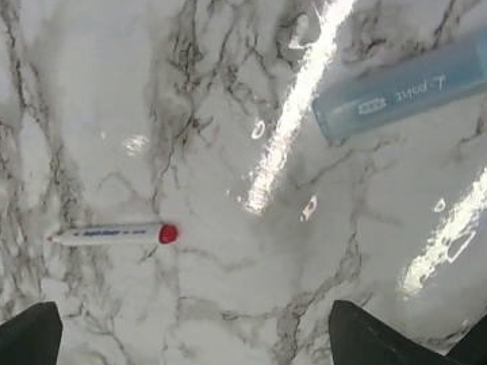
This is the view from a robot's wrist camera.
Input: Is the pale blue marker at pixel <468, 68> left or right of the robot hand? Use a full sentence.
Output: The lateral correction needed for the pale blue marker at pixel <468, 68> is to the right.
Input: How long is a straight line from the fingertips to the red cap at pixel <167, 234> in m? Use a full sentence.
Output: The distance separating the red cap at pixel <167, 234> from the fingertips is 0.193 m.
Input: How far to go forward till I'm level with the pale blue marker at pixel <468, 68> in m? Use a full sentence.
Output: The fingertips would come level with the pale blue marker at pixel <468, 68> after a forward move of 0.109 m.
